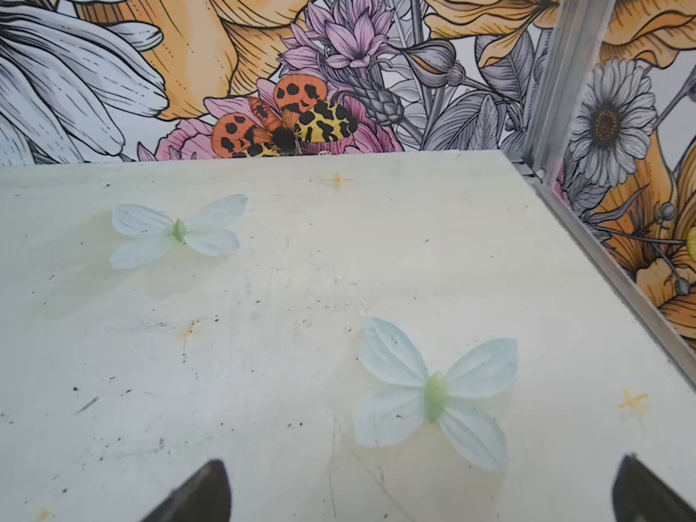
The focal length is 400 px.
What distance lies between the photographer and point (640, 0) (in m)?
0.318

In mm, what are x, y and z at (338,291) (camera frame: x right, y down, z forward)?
(-5, 21, 295)

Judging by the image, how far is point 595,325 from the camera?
0.859 ft

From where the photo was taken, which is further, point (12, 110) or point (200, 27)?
point (12, 110)

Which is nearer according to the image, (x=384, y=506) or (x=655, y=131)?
(x=384, y=506)

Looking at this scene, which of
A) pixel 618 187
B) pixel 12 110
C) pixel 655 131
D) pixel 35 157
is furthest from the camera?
pixel 35 157

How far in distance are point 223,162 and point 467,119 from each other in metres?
0.277

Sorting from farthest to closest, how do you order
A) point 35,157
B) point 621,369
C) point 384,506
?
1. point 35,157
2. point 621,369
3. point 384,506

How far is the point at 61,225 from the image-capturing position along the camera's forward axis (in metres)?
0.359

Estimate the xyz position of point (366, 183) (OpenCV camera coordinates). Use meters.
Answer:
(0.021, -0.072, 0.402)

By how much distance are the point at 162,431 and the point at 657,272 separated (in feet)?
1.320

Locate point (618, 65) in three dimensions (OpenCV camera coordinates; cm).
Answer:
(27.1, -18.4, 35.2)

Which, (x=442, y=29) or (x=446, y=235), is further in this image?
(x=442, y=29)

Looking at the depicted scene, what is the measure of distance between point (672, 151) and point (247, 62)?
1.321 feet

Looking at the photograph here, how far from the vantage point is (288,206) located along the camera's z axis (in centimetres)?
37.3

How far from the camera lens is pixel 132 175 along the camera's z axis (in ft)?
1.360

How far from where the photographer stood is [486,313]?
274 mm

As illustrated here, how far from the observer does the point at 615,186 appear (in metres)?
0.373

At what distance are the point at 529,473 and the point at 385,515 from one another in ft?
0.253

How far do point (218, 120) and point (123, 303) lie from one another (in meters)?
0.219

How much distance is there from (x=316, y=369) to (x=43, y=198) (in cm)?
29.6

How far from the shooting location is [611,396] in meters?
0.222

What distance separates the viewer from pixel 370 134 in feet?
1.522
